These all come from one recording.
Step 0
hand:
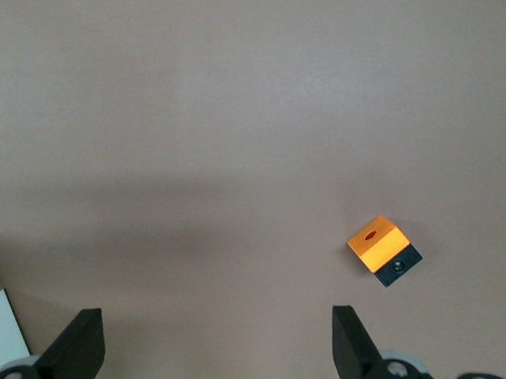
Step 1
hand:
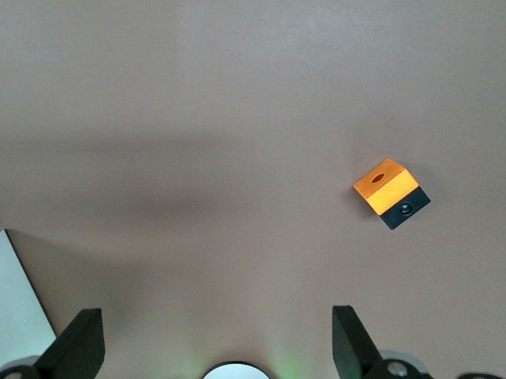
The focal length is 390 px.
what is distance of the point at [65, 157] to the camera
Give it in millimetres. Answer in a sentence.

From the viewpoint of this photo, the point at [65, 157] is 611 millimetres away.

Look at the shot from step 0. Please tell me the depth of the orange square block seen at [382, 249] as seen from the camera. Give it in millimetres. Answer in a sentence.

The range from the camera to the orange square block seen at [382, 249] is 581 millimetres.

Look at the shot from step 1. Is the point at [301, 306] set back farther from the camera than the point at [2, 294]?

Yes

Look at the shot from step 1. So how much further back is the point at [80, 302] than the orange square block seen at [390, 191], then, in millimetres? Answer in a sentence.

The camera's distance to the point at [80, 302] is greater than its distance to the orange square block seen at [390, 191] by 124 millimetres.

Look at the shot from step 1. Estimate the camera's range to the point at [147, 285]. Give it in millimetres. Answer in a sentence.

Looking through the camera, the point at [147, 285] is about 677 millimetres away.

